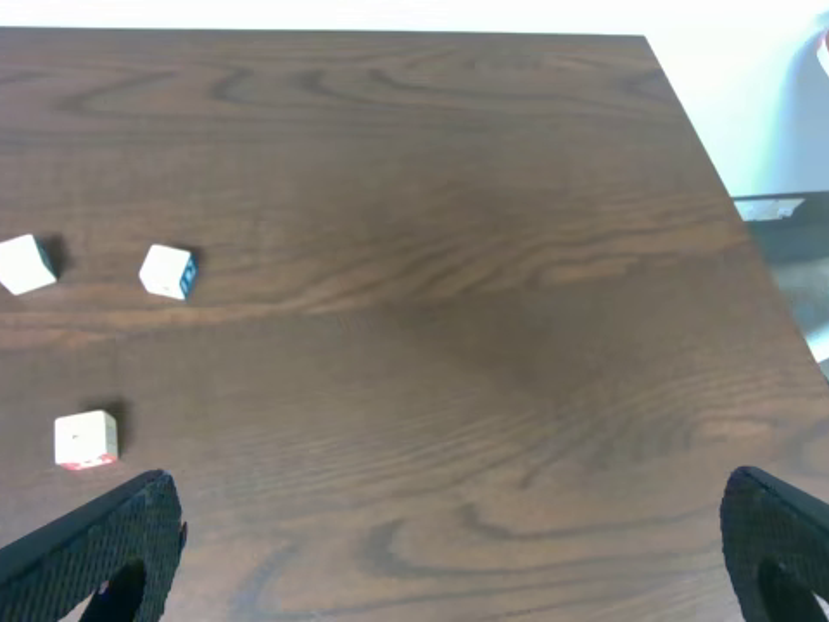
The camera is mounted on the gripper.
How deep is the cube at 85,431 relative to the fingertips, in the gripper's pointing direction? 23.6 centimeters
Operator question: is the cube at 85,431 on the right of the gripper? no
